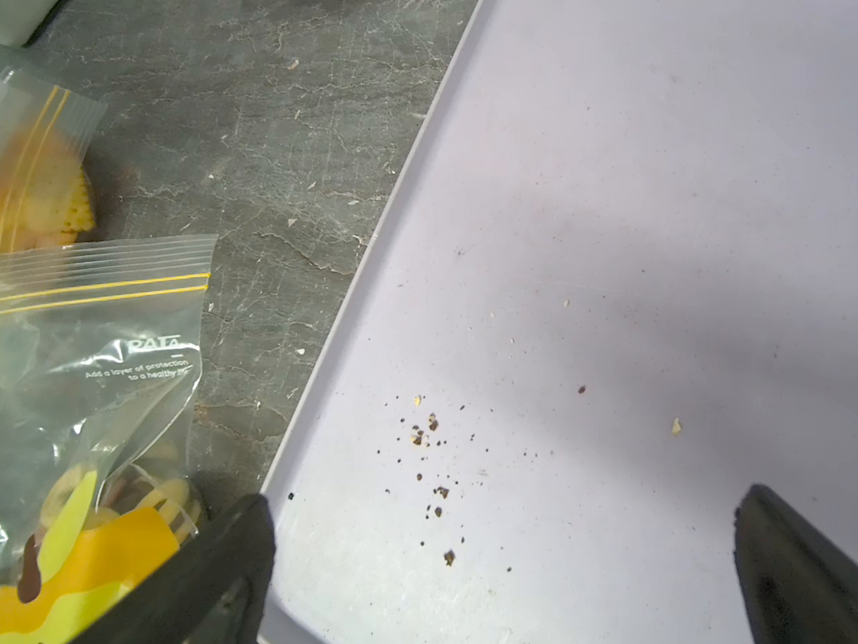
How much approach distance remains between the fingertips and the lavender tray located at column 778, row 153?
About 6.3 inches, forward only.
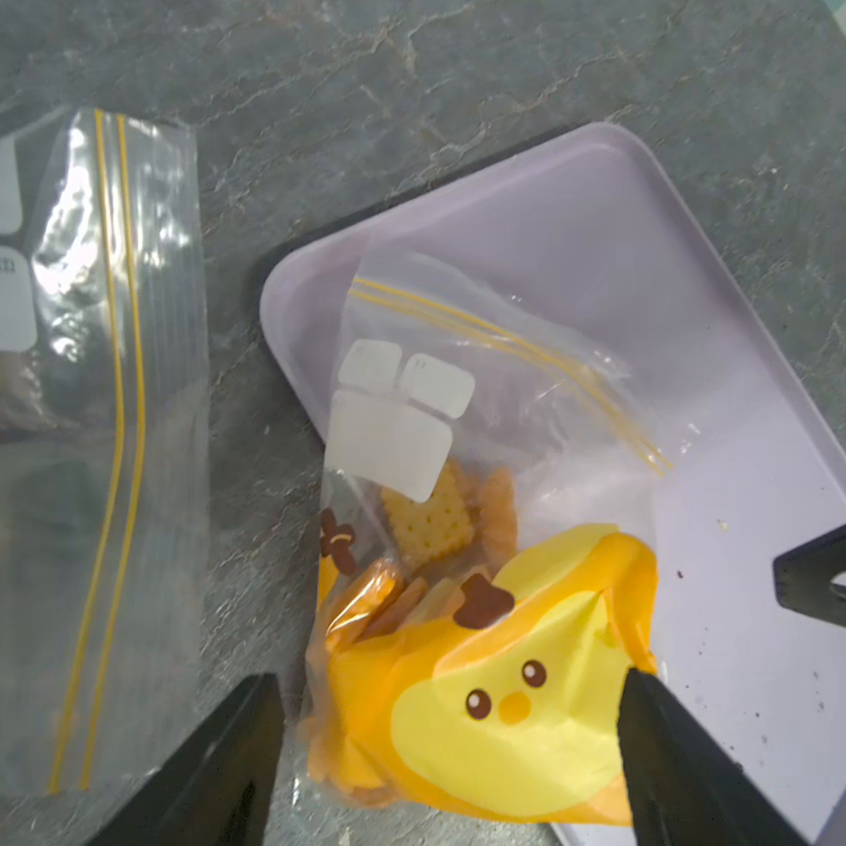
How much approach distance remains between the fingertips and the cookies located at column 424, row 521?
About 3.5 inches, forward only.
